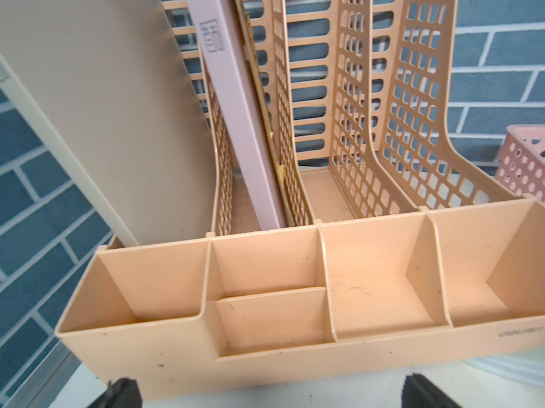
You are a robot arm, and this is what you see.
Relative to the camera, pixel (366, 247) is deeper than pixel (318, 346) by 1.5 inches.
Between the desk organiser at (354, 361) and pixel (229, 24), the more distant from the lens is the desk organiser at (354, 361).
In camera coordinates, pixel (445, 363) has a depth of 8.0 inches.
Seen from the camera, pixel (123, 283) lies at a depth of 8.1 inches.
